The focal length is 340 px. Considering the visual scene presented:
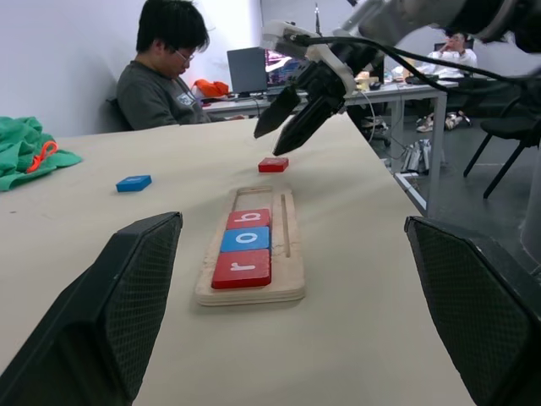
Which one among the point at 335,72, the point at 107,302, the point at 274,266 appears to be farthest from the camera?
the point at 335,72

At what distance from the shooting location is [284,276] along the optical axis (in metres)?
0.179

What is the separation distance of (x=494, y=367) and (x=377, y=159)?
11.95 inches

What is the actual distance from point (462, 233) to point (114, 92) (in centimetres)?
116.5

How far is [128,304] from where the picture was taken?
0.211ft

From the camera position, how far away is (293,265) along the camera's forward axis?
0.614 feet

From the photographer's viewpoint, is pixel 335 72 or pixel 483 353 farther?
pixel 335 72

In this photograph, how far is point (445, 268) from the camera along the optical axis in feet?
0.261

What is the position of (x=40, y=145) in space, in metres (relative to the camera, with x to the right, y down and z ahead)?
(-0.362, -0.091, 0.528)

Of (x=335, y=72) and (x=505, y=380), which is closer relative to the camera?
(x=505, y=380)

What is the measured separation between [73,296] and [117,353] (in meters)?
0.013

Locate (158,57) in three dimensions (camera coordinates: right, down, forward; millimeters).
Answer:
(-316, -416, 956)

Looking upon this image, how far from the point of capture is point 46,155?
51.4 centimetres

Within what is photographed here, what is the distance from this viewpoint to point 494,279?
6.3 cm

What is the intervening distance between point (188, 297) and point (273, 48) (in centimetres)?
24.1

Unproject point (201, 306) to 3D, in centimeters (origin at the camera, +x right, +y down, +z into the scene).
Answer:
(-3.5, 5.3, 17.1)

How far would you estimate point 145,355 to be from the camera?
2.87 inches

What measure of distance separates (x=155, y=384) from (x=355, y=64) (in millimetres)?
304

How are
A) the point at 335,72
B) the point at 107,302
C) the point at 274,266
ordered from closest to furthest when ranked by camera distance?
the point at 107,302
the point at 274,266
the point at 335,72

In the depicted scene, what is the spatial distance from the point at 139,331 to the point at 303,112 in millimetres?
291

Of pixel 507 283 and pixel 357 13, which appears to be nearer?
pixel 507 283

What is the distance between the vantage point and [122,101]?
3.008 feet

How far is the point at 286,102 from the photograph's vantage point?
13.93 inches
